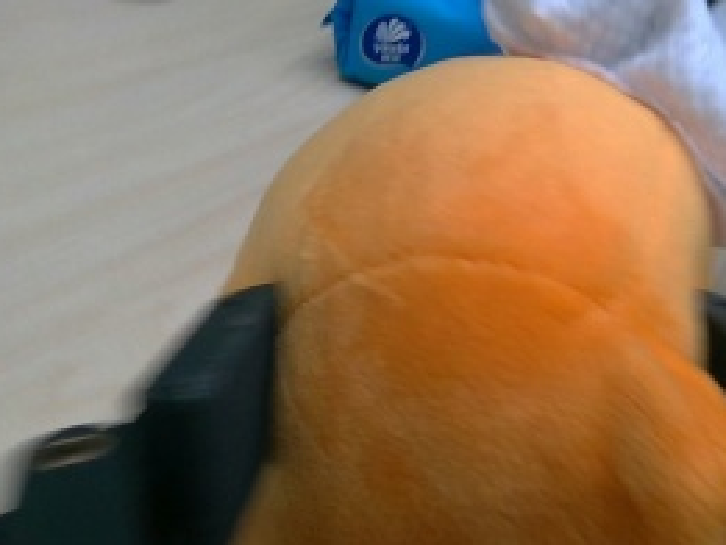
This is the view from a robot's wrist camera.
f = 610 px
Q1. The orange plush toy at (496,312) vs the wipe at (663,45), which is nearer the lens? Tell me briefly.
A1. The orange plush toy is in front.

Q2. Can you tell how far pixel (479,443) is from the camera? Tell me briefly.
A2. Maybe 6.6 centimeters.

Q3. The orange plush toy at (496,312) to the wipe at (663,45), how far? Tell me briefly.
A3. About 7.1 centimeters apart.

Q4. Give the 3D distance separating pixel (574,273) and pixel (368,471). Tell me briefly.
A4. approx 3.4 centimeters

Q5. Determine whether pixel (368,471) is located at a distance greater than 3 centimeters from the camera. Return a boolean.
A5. True

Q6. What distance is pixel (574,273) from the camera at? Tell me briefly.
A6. 7.1 centimeters.

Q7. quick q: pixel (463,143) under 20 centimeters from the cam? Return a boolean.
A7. True

